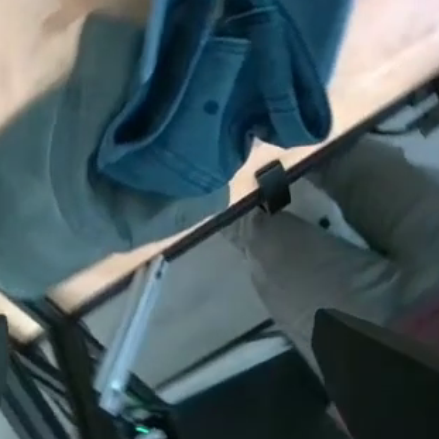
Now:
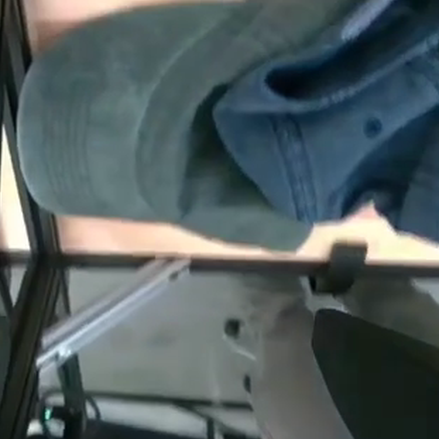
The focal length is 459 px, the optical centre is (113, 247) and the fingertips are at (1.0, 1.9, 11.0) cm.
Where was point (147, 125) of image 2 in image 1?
[62, 203]
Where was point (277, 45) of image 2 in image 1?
[108, 108]
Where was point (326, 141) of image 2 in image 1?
[187, 138]
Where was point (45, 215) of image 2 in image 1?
[39, 300]
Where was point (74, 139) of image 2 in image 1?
[19, 241]
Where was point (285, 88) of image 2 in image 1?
[133, 135]
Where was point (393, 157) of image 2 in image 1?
[243, 102]
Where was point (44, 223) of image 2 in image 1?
[41, 306]
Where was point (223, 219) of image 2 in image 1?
[162, 222]
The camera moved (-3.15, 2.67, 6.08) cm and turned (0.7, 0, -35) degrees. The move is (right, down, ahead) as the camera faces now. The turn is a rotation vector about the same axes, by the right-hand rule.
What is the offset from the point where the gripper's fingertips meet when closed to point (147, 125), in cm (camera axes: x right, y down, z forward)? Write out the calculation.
Same point in image 1: (62, 203)
Lens distortion: small
With the camera's turn undone = (62, 203) rotated by (-0.7, 0, 35) degrees = (95, 187)
Shift in y = 187 - 125 = 62 px
Pixels from centre = 187 - 247 = -60 px
Depth = (focal length · move down - pixels from centre · move ahead) / shift = (459 · 2.67 - (-60) · 6.08) / 62 = (1225.53 - (-364.8)) / 62 = 1590.33 / 62 = 25.7 cm
Right of the camera = (x - centre x) · depth / focal length = (147 - 113) · 25.7 / 459 = 1.9 cm
Down from the camera = (y - centre y) · depth / focal length = (125 - 247) · 25.7 / 459 = -6.8 cm
From the fingertips = (right, down, depth) - fingertips = (1.9, -6.8, 25.7) - (1.0, 1.9, 11.0) = (0.9, -8.7, 14.7) cm
Between the fingers? no
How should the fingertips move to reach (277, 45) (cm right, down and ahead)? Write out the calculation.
Same point in image 1: (108, 108)
Lens distortion: small
With the camera's turn undone = (108, 108) rotated by (-0.7, 0, 35) degrees = (187, 136)
Shift in y = 136 - 45 = 91 px
Pixels from centre = 136 - 247 = -111 px
Depth = (focal length · move down - pixels from centre · move ahead) / shift = (459 · 2.67 - (-111) · 6.08) / 91 = (1225.53 - (-674.88)) / 91 = 1900.41 / 91 = 20.9 cm
Right of the camera = (x - centre x) · depth / focal length = (277 - 113) · 20.9 / 459 = 7.5 cm
Down from the camera = (y - centre y) · depth / focal length = (45 - 247) · 20.9 / 459 = -9.2 cm
From the fingertips = (right, down, depth) - fingertips = (7.5, -9.2, 20.9) - (1.0, 1.9, 11.0) = (6.5, -11.1, 9.9) cm
Between the fingers? no
